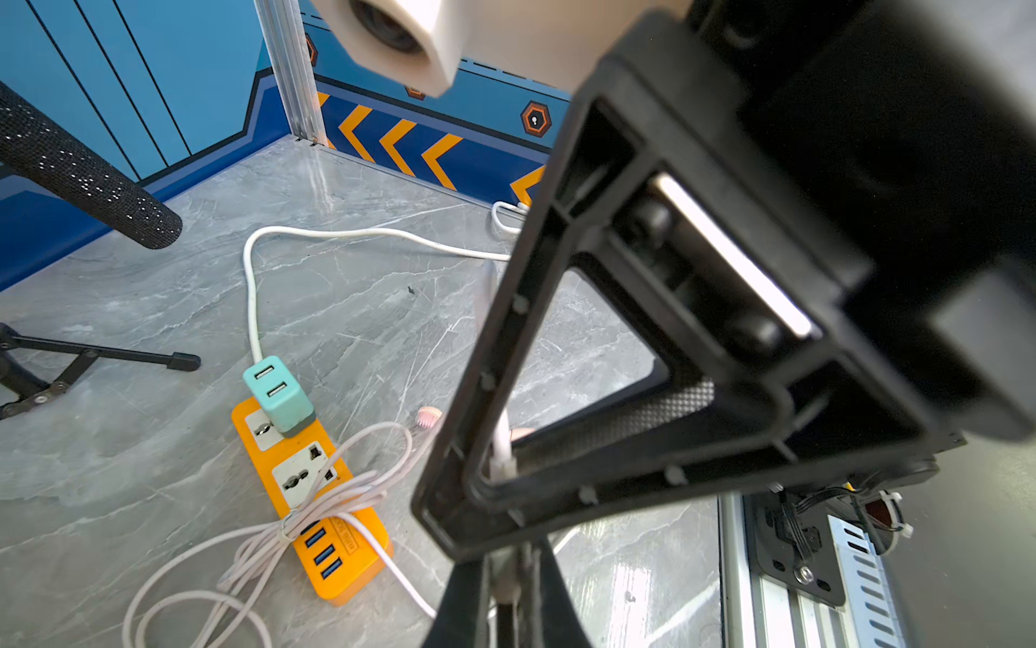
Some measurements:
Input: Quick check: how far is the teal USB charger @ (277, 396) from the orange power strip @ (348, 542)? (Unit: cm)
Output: ~10.5 cm
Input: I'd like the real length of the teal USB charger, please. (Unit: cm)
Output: 5.6 cm.
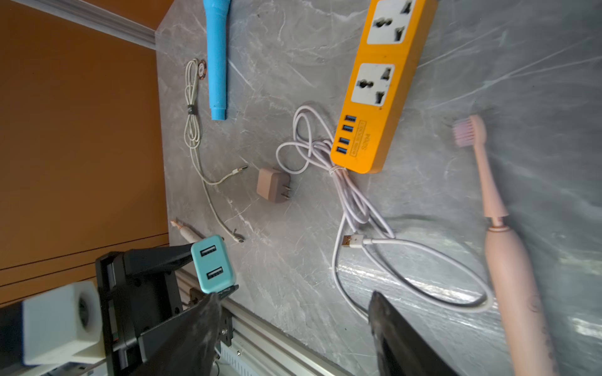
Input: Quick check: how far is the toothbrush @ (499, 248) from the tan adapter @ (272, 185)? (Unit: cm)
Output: ~24.1 cm
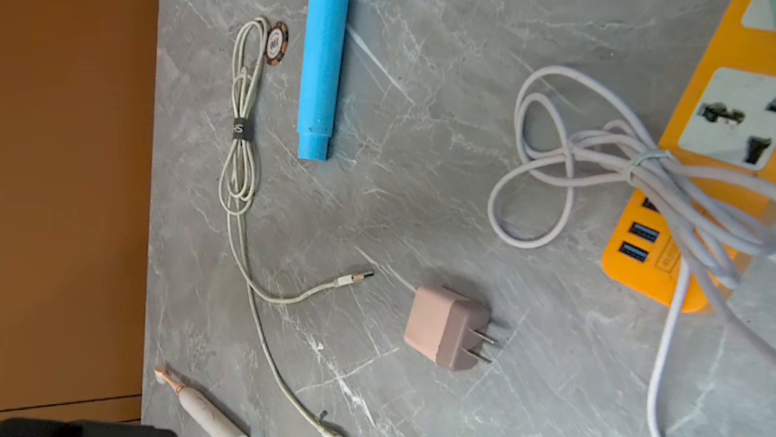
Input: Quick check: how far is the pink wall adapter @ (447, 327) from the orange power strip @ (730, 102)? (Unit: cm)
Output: ~17.3 cm
